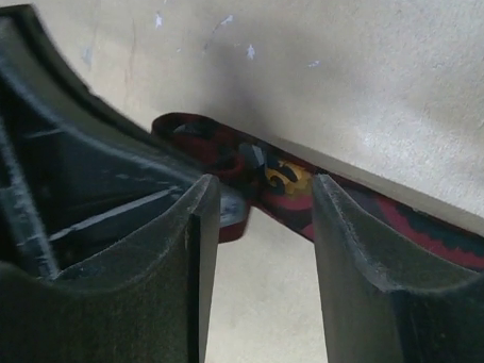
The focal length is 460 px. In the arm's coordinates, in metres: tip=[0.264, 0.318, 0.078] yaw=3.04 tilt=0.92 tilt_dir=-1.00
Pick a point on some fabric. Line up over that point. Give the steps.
Fabric: pixel (253, 166)
Spot straight below the gripper: (365, 144)
Gap right in the image ≈ -0.050 m
Gap up in the image ≈ -0.016 m
Image right, in the arm's axes = (cos(yaw), sin(yaw)) = (cos(3.04), sin(3.04)) = (-0.995, 0.101)
Image up, in the arm's axes = (-sin(yaw), cos(yaw)) = (-0.101, -0.995)
Move = gap right × image right + gap up × image up = -0.050 × (-0.995, 0.101) + (-0.016) × (-0.101, -0.995) = (0.051, 0.011) m
New position = tip + move = (0.264, 0.318) + (0.051, 0.011) = (0.315, 0.329) m
Length of the move = √(0.051² + 0.011²) = 0.052 m
Lined up to begin with (within 0.02 m)? 0.052 ≥ 0.02, so no
